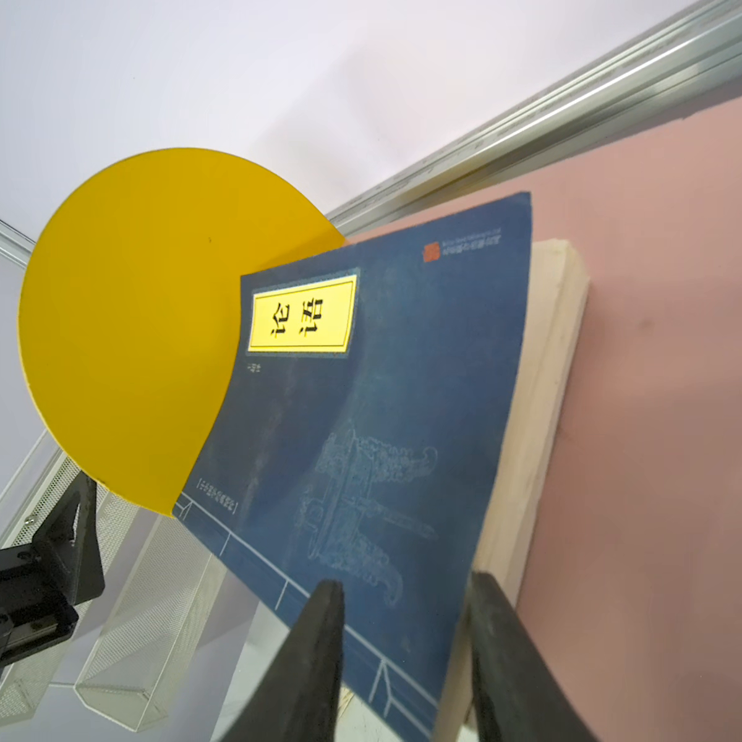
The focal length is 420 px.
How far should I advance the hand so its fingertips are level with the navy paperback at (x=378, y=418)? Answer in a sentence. The along-axis distance from the fingertips to the navy paperback at (x=378, y=418) works out to 0.055 m.
